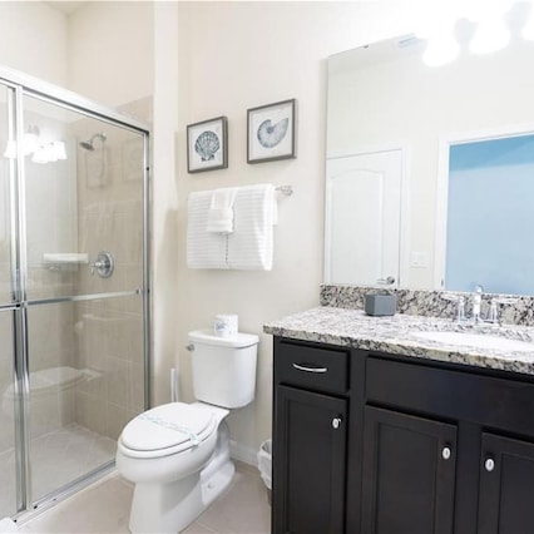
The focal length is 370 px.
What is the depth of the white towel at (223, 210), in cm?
183.8
